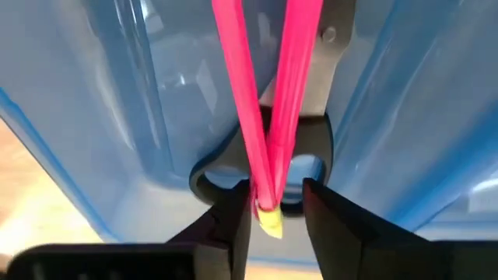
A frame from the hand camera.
Looking at the wrist camera feed, what's the up/down separation between the pink pencil located at (261,132) and the gripper's pointing line? Answer: Up by 2.7 centimetres
depth from camera for the pink pencil located at (261,132) Answer: 9.5 centimetres
How far do I need to slide sideways to line up with the pink pencil located at (261,132)? Answer: Left by 0.6 centimetres
